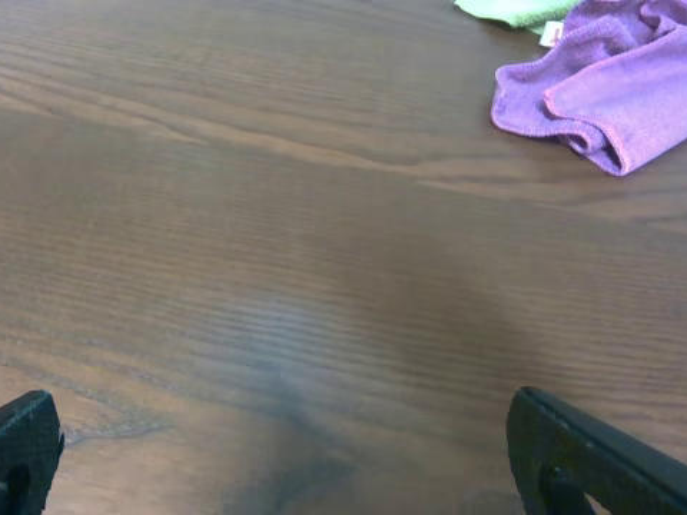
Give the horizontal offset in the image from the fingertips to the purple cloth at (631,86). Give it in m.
0.266 m right
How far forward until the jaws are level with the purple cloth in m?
About 0.298 m
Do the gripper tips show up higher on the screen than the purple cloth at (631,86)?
No
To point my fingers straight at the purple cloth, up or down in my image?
Up
